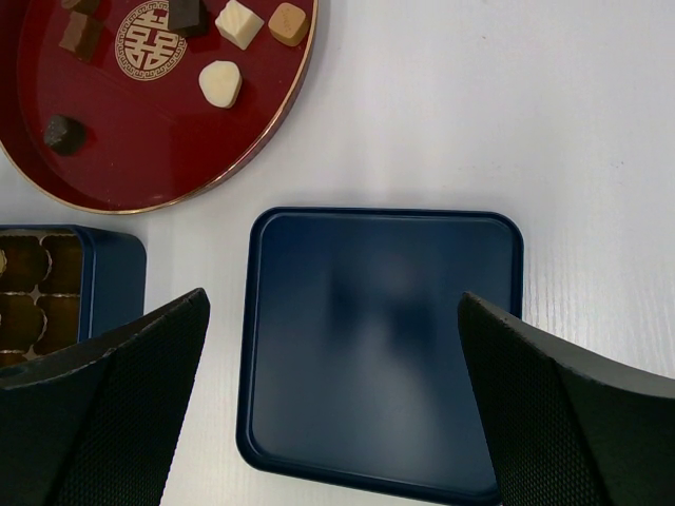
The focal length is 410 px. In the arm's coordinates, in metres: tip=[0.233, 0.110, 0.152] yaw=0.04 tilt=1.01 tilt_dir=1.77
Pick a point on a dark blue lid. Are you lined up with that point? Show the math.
Dark blue lid: pixel (357, 395)
Where the gripper would land if it went straight down: (386, 301)
Gap right in the image ≈ -0.021 m
Gap up in the image ≈ -0.064 m
Image right, in the arm's axes = (cos(yaw), sin(yaw)) = (cos(0.04), sin(0.04)) = (0.999, 0.040)
Image up, in the arm's axes = (-sin(yaw), cos(yaw)) = (-0.040, 0.999)
Move = gap right × image right + gap up × image up = -0.021 × (0.999, 0.040) + (-0.064) × (-0.040, 0.999) = (-0.018, -0.065) m
Goal = tip + move = (0.233, 0.110) + (-0.018, -0.065) = (0.215, 0.045) m
Length of the move = √((-0.018)² + (-0.065)²) = 0.067 m
Lined up (within 0.02 m)? 0.067 ≥ 0.02, so no
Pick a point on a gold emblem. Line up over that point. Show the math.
Gold emblem: pixel (149, 52)
Where the gripper would land if it went straight down: (386, 301)
Gap right in the image ≈ -0.192 m
Gap up in the image ≈ 0.204 m
Image right, in the arm's axes = (cos(yaw), sin(yaw)) = (cos(0.04), sin(0.04)) = (0.999, 0.040)
Image up, in the arm's axes = (-sin(yaw), cos(yaw)) = (-0.040, 0.999)
Move = gap right × image right + gap up × image up = -0.192 × (0.999, 0.040) + 0.204 × (-0.040, 0.999) = (-0.200, 0.196) m
Goal = tip + move = (0.233, 0.110) + (-0.200, 0.196) = (0.033, 0.306) m
Length of the move = √((-0.200)² + 0.196²) = 0.280 m
Lined up before moving (within 0.02 m)? 0.280 ≥ 0.02, so no
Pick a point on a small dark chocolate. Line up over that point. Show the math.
Small dark chocolate: pixel (64, 134)
Where the gripper would land if it went straight down: (386, 301)
Gap right in the image ≈ -0.259 m
Gap up in the image ≈ 0.134 m
Image right, in the arm's axes = (cos(yaw), sin(yaw)) = (cos(0.04), sin(0.04)) = (0.999, 0.040)
Image up, in the arm's axes = (-sin(yaw), cos(yaw)) = (-0.040, 0.999)
Move = gap right × image right + gap up × image up = -0.259 × (0.999, 0.040) + 0.134 × (-0.040, 0.999) = (-0.264, 0.124) m
Goal = tip + move = (0.233, 0.110) + (-0.264, 0.124) = (-0.031, 0.234) m
Length of the move = √((-0.264)² + 0.124²) = 0.292 m
Lined up before moving (within 0.02 m)? 0.292 ≥ 0.02, so no
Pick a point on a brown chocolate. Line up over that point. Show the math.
Brown chocolate: pixel (82, 31)
Where the gripper would land if it went straight down: (386, 301)
Gap right in the image ≈ -0.245 m
Gap up in the image ≈ 0.221 m
Image right, in the arm's axes = (cos(yaw), sin(yaw)) = (cos(0.04), sin(0.04)) = (0.999, 0.040)
Image up, in the arm's axes = (-sin(yaw), cos(yaw)) = (-0.040, 0.999)
Move = gap right × image right + gap up × image up = -0.245 × (0.999, 0.040) + 0.221 × (-0.040, 0.999) = (-0.254, 0.211) m
Goal = tip + move = (0.233, 0.110) + (-0.254, 0.211) = (-0.021, 0.321) m
Length of the move = √((-0.254)² + 0.211²) = 0.330 m
Lined up before moving (within 0.02 m)? 0.330 ≥ 0.02, so no
